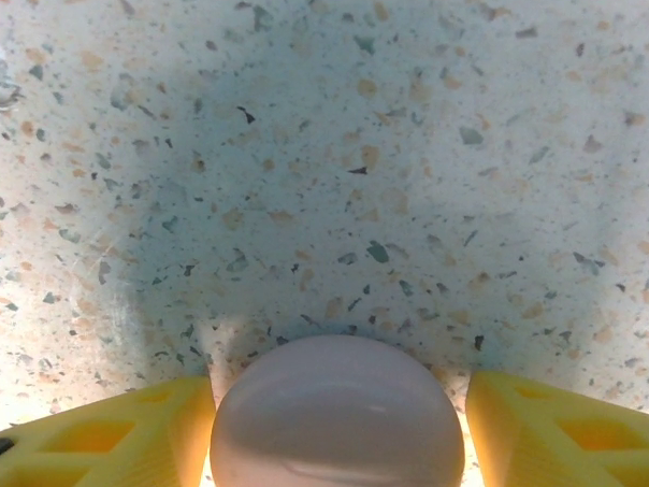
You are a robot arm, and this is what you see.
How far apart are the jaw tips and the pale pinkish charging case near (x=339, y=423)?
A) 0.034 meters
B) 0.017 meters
B) 0.017 meters
